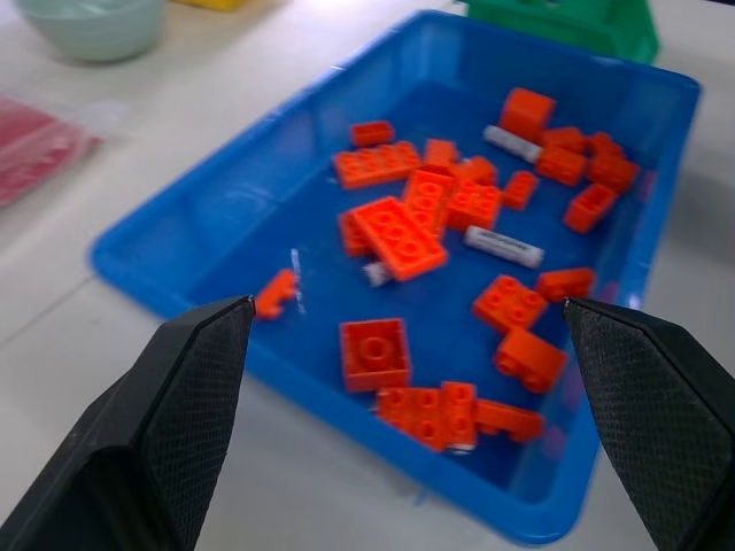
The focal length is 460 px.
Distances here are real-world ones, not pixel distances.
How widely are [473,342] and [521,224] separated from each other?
10.1 cm

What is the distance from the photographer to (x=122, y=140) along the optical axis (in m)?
0.354

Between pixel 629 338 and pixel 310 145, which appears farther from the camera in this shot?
pixel 310 145

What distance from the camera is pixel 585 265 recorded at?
0.908ft

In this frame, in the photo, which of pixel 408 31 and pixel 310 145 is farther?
pixel 408 31

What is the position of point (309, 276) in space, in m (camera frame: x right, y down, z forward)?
(-0.034, -0.002, 0.269)

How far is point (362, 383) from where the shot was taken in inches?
8.40

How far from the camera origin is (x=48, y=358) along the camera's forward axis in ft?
0.767

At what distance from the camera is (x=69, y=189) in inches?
12.49

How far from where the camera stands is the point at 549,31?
1.167ft

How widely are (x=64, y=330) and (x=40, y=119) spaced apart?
201 millimetres

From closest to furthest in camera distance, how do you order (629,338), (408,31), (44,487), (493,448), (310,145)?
(44,487), (629,338), (493,448), (310,145), (408,31)

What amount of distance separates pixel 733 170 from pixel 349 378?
35.0cm

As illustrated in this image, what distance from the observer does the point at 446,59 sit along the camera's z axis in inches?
15.53

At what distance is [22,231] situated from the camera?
0.291m

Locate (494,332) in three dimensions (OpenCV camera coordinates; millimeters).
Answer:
(70, 29, 248)

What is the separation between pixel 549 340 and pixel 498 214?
0.099 metres

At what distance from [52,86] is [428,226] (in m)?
0.371

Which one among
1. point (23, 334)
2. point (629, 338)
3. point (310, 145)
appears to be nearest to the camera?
point (629, 338)

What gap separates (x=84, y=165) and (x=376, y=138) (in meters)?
0.218

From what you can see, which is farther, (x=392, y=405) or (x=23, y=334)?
(x=23, y=334)

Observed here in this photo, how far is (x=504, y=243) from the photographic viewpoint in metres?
0.273

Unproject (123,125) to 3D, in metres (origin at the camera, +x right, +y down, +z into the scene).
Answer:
(-0.200, -0.126, 0.368)
